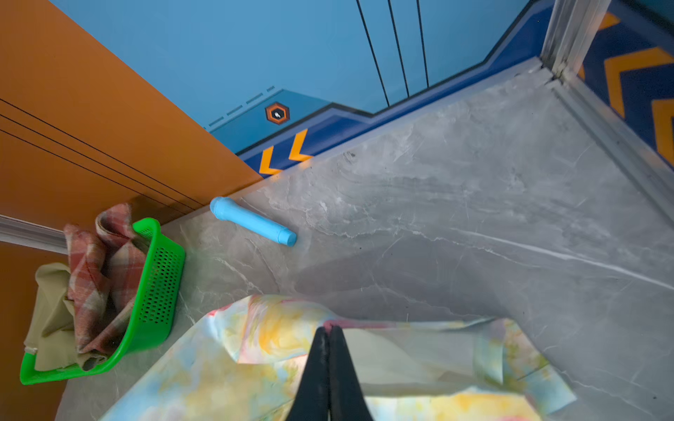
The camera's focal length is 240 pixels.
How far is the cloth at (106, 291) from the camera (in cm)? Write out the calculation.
Actual size ≈ 28.0 cm
Edges: (103, 212), (110, 354)
Apparent size = sqrt((110 - 103)^2 + (354 - 212)^2) = 142 px
Depth = focal length * actual size / apparent size = 240 * 28.0 / 142 = 47.3 cm
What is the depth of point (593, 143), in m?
0.296
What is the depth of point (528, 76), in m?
0.367
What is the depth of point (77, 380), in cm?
55.3
